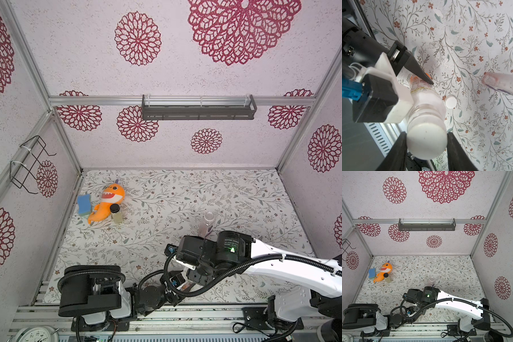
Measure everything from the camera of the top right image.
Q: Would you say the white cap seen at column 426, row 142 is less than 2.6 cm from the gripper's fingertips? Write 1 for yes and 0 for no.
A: 1
